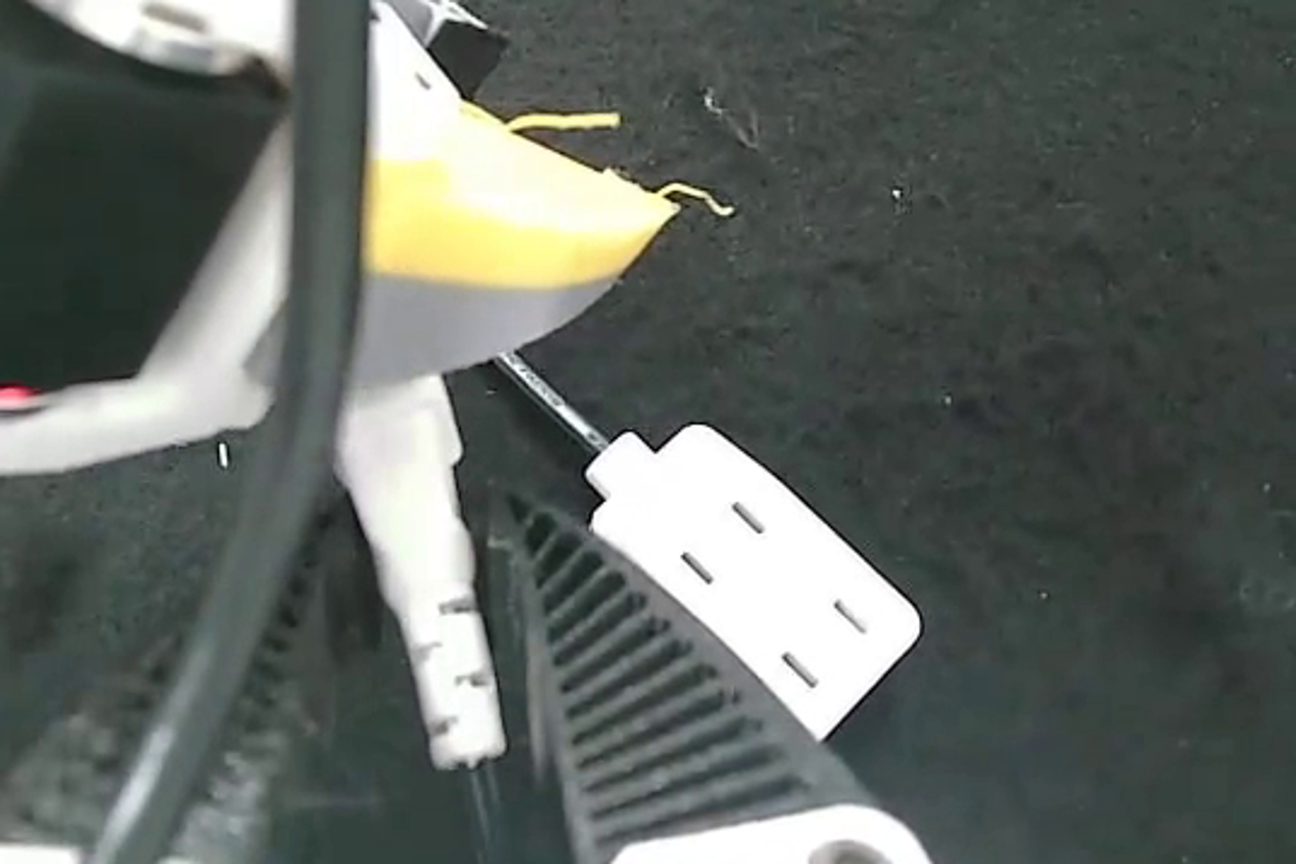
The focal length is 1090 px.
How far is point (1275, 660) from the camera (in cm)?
18.5
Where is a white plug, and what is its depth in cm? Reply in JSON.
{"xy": [732, 544], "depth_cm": 17.5}
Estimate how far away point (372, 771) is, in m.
0.180
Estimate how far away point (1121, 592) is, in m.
0.190
